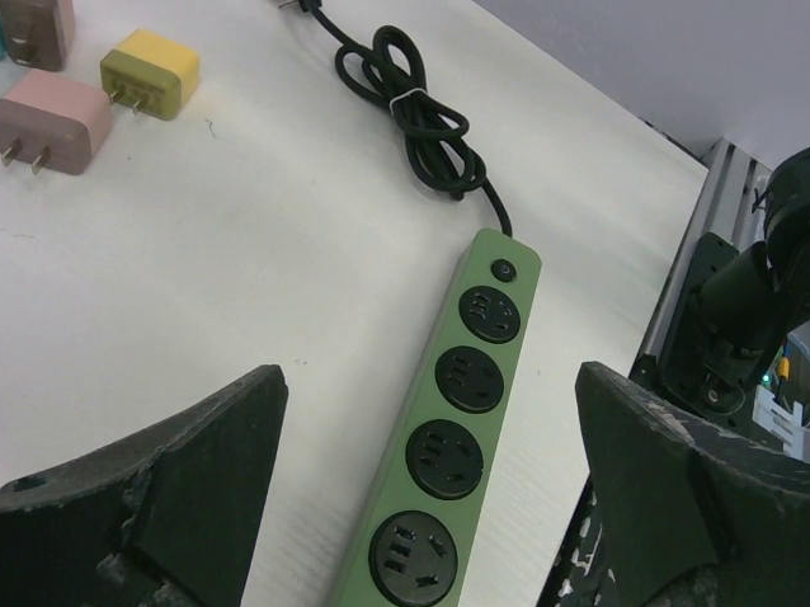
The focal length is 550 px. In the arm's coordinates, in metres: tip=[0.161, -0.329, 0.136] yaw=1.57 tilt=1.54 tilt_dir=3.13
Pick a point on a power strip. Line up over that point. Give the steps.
Power strip: at (408, 551)
Where the gripper would land: (334, 512)
Gap right in the image ≈ 0.027 m
Gap up in the image ≈ -0.021 m
Image right, in the arm's axes = (cos(yaw), sin(yaw)) = (cos(1.57), sin(1.57)) = (0.001, 1.000)
Image up, in the arm's axes = (-sin(yaw), cos(yaw)) = (-1.000, 0.001)
Move = gap right · image right + gap up · image up = 0.027 · (0.001, 1.000) + (-0.021) · (-1.000, 0.001) = (0.021, 0.027) m
Goal = tip + move = (0.161, -0.329) + (0.021, 0.027) = (0.182, -0.302) m
Distance to move = √(0.021² + 0.027²) = 0.034 m
Already lined up (within 0.02 m)? 0.034 ≥ 0.02, so no
